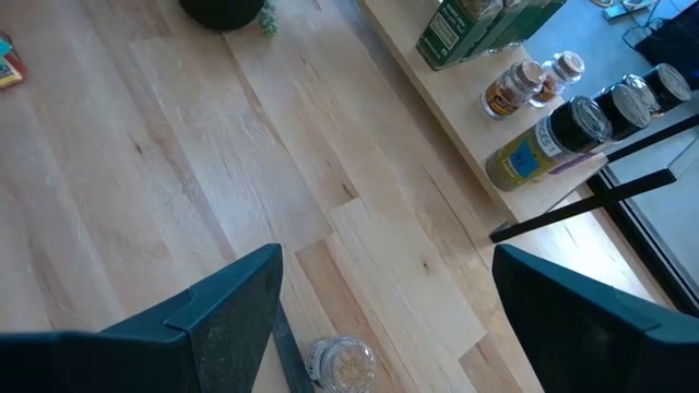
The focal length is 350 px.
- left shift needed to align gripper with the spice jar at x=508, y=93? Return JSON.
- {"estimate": false}
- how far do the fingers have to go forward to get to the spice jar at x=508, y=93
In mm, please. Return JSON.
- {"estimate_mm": 291}
